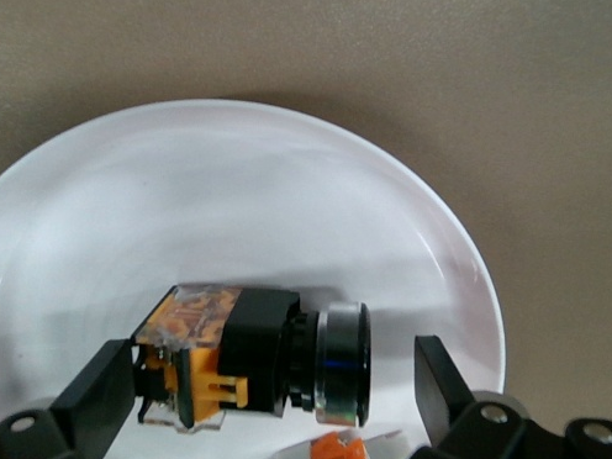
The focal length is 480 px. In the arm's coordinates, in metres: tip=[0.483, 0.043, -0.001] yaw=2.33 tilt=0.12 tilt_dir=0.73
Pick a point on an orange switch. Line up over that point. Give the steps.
Orange switch: pixel (241, 355)
Going straight down, the gripper lands at: (273, 346)
Error right in the image: about -0.007 m
Error up in the image: about 0.016 m
Image right, in the arm's axes = (cos(yaw), sin(yaw)) = (cos(2.33), sin(2.33)) = (-0.688, 0.725)
Image up, in the arm's axes = (-sin(yaw), cos(yaw)) = (-0.725, -0.688)
Move = error right * image right + error up * image up = -0.007 * (-0.688, 0.725) + 0.016 * (-0.725, -0.688) = (-0.007, -0.016) m
New position = tip + move = (0.483, 0.043) + (-0.007, -0.016) = (0.476, 0.027) m
Length of the move = sqrt((-0.007)^2 + (-0.016)^2) = 0.017 m
Already lined up (within 0.02 m)? 0.017 < 0.02, so yes
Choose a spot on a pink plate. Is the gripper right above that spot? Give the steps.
Pink plate: pixel (215, 194)
Going straight down, the gripper lands at: (273, 346)
Error right in the image: about -0.018 m
Error up in the image: about 0.053 m
Image right, in the arm's axes = (cos(yaw), sin(yaw)) = (cos(2.33), sin(2.33)) = (-0.688, 0.725)
Image up, in the arm's axes = (-sin(yaw), cos(yaw)) = (-0.725, -0.688)
Move = error right * image right + error up * image up = -0.018 * (-0.688, 0.725) + 0.053 * (-0.725, -0.688) = (-0.026, -0.050) m
New position = tip + move = (0.483, 0.043) + (-0.026, -0.050) = (0.457, -0.007) m
Length of the move = sqrt((-0.026)^2 + (-0.050)^2) = 0.056 m
Lined up (within 0.02 m)? 0.056 >= 0.02, so no
